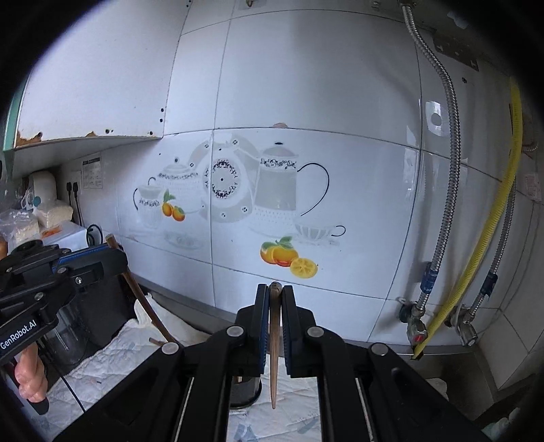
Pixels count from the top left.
Question: Given the white quilted cloth at [112, 354] and the white tiled wall at [306, 101], return the one farther from the camera.
Answer: the white quilted cloth

Question: the spot at [441, 226] or the spot at [131, 230] nearer to camera
Answer: the spot at [441, 226]

Question: How far away does the spot at [294, 87] sit from the point where this was shot?
Answer: 25.4 cm

